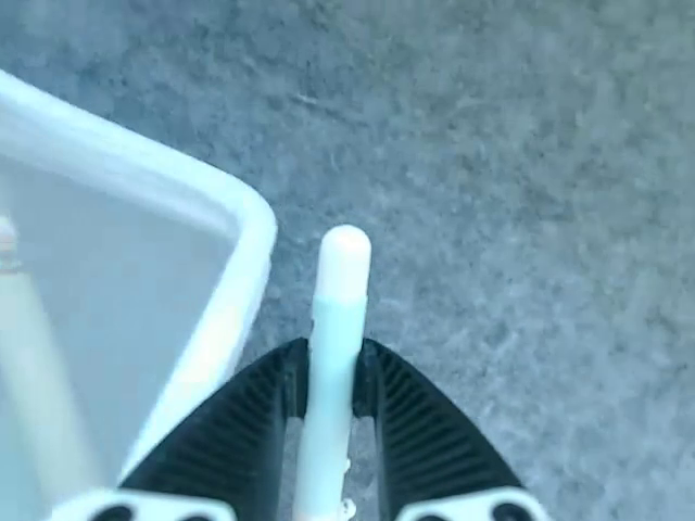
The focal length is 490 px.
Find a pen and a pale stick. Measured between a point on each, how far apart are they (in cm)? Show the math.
Pen: at (339, 282), depth ≈ 11.9 cm
Pale stick: at (27, 338), depth ≈ 17.3 cm
Gap in the image plane ≈ 11.5 cm
Depth gap = 17.3 - 11.9 = 5.4 cm
Distance = sqrt(gap in the image plane^2 + depth gap^2) = sqrt(11.5^2 + 5.4^2) = 12.7 cm
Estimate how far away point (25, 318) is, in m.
0.173
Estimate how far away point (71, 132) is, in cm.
16.3
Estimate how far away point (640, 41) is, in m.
0.163
